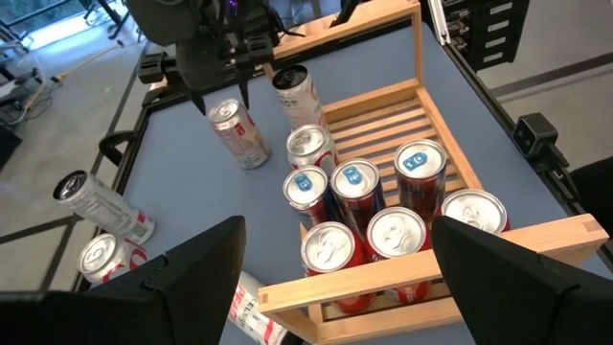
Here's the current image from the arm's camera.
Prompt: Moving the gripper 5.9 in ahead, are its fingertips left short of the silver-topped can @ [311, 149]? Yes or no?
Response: yes

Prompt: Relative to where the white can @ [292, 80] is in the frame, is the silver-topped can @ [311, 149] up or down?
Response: down

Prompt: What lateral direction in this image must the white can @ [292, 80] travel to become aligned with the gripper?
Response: right

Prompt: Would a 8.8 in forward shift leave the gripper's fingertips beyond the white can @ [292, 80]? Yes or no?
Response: no

